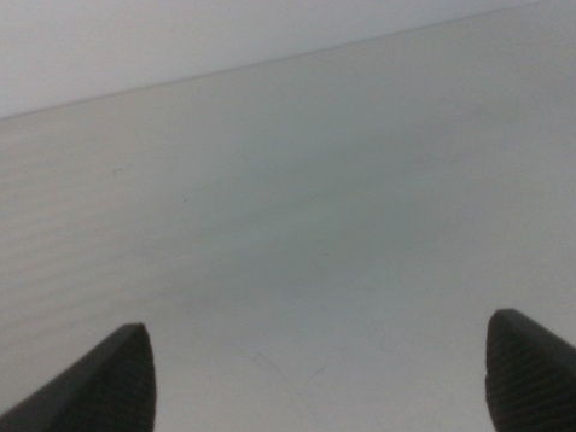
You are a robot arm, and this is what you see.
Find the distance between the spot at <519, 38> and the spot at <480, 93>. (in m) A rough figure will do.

0.14

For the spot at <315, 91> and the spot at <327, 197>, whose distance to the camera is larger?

spot at <315, 91>

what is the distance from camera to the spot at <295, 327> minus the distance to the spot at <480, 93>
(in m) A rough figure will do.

-0.19

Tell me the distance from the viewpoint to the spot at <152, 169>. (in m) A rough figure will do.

0.51

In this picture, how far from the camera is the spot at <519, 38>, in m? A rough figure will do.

0.66

